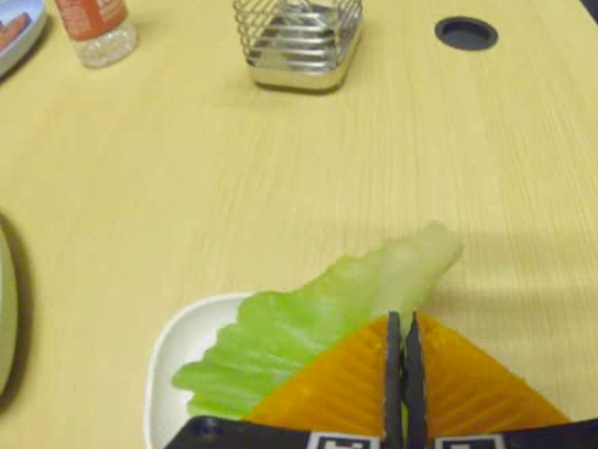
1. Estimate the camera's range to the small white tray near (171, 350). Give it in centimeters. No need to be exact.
21
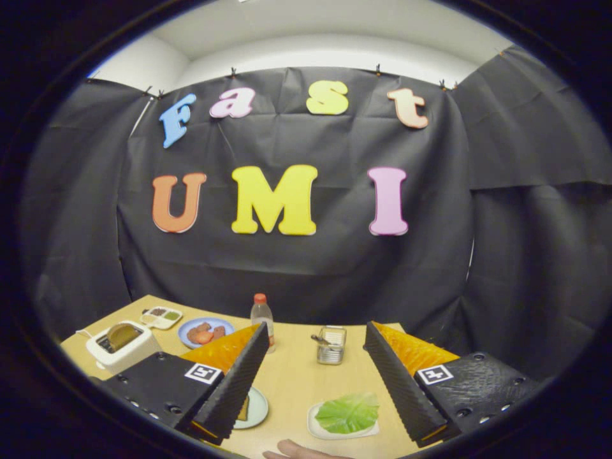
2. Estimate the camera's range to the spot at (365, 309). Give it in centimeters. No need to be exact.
82
